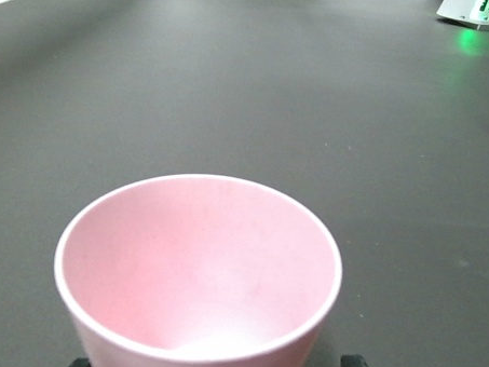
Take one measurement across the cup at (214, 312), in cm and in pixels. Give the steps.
Real span ≈ 6.7 cm
Edge pixels: (93, 366), (340, 258)
Span in the image = √((340 − 93)² + (366 − 258)²) = 270 px
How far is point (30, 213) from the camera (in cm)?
25.1
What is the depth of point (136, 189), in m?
0.133
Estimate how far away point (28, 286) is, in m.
0.204
